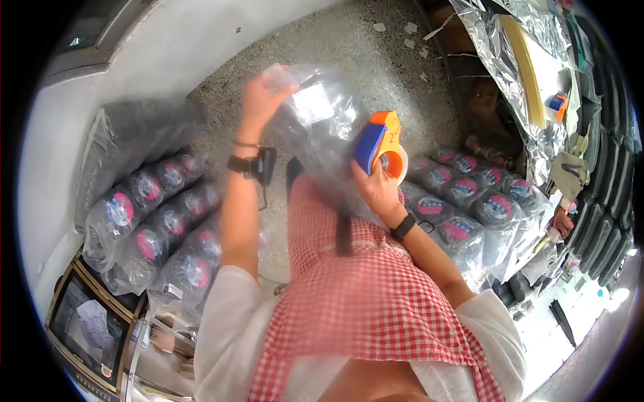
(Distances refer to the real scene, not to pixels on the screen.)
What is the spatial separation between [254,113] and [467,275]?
37.09 inches

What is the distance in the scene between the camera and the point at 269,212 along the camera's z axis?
1349 millimetres

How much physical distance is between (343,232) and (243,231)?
0.178m

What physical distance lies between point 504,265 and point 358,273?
103.0cm

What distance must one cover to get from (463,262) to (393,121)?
0.668m

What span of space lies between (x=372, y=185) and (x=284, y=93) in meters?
0.232

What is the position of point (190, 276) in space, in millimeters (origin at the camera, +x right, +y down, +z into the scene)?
(-532, 274, 613)

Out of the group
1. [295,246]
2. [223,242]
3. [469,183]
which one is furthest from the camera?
[469,183]

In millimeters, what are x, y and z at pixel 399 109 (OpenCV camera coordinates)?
(402, -568, 1094)

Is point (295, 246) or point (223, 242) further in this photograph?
point (295, 246)

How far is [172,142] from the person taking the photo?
0.721 metres

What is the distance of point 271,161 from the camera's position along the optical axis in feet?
1.188

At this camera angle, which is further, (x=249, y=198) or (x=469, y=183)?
(x=469, y=183)

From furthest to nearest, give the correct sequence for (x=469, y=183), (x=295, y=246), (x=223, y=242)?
(x=469, y=183) > (x=295, y=246) > (x=223, y=242)

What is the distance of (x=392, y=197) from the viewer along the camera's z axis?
0.404 meters

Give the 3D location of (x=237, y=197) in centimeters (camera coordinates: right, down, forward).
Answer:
(-14.9, -1.0, 30.2)

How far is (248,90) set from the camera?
10.57 inches

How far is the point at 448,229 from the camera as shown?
76.8 centimetres

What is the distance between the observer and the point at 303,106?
0.346 metres

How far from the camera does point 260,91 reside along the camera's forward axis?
269 mm

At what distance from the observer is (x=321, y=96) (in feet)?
1.156

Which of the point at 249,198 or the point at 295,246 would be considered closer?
the point at 249,198

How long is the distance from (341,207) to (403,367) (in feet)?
1.262
